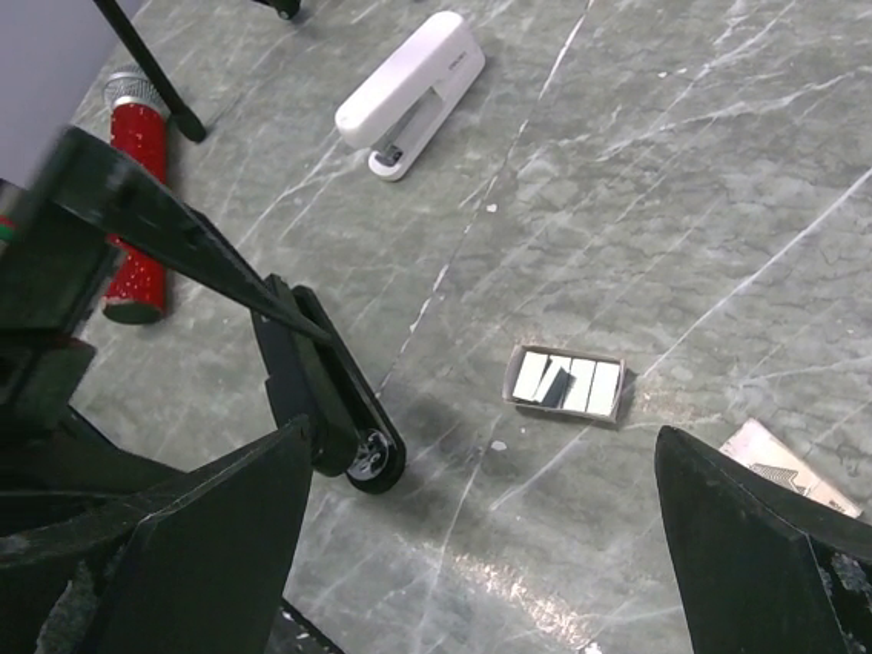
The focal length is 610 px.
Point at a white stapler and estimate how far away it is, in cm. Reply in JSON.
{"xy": [393, 114], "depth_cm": 36.1}
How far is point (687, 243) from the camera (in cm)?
30.5
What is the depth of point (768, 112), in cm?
30.8
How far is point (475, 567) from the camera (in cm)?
30.0
